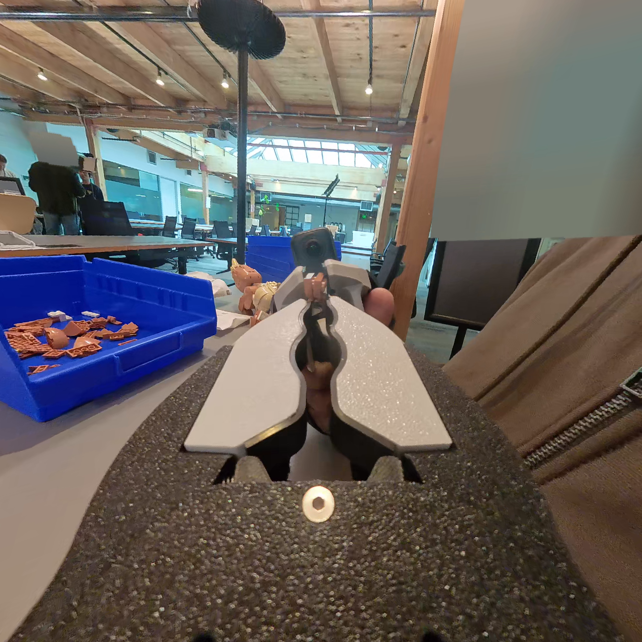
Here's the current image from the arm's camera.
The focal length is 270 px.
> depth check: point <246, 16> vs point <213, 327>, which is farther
point <246, 16>
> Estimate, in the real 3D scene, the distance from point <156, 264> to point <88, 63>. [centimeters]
about 484 centimeters
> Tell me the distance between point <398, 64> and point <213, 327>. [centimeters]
about 541 centimeters
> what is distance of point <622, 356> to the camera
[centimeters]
about 13 centimeters
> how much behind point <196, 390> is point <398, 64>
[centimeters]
about 392 centimeters
